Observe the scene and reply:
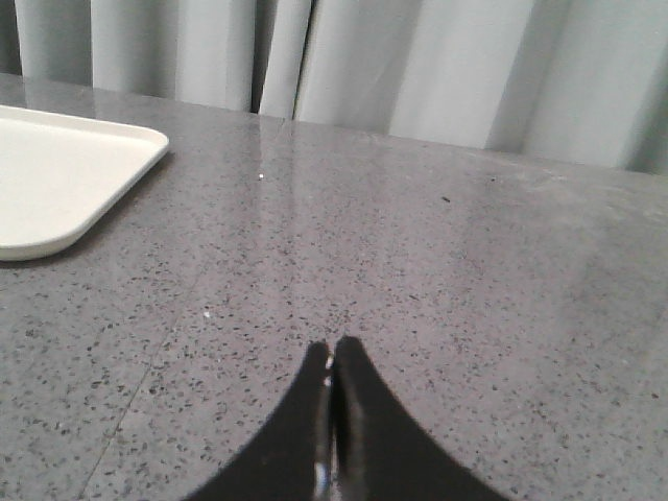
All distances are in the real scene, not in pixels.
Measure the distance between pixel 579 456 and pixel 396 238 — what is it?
18.6cm

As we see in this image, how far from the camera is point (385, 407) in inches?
3.27

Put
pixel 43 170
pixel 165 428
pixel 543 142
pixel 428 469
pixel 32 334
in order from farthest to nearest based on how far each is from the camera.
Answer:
1. pixel 543 142
2. pixel 43 170
3. pixel 32 334
4. pixel 165 428
5. pixel 428 469

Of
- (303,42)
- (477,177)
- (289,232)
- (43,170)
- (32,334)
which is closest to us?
(32,334)

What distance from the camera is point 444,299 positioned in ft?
0.99

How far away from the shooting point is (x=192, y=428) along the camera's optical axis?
193 mm

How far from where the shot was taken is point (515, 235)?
40.0 centimetres

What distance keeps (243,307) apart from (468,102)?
17.30 inches

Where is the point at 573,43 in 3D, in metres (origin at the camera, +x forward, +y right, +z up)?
(0.575, 0.269, 0.216)

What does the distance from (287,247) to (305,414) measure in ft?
0.82

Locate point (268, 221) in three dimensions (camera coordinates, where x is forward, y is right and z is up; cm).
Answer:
(35.8, -4.3, 1.2)

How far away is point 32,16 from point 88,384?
554 mm

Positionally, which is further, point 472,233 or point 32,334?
point 472,233

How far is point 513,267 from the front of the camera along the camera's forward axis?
13.77 inches

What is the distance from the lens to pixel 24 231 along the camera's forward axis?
0.29 m

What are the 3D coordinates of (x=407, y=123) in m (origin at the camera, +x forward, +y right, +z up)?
(0.627, 0.094, 0.140)

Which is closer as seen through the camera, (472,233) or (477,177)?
(472,233)

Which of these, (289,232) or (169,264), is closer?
(169,264)

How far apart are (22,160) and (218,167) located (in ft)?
0.47

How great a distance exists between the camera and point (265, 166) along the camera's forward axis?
458 millimetres

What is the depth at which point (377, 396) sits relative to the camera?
0.09 metres

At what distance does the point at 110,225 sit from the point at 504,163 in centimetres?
42.5

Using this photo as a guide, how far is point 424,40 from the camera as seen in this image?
583mm
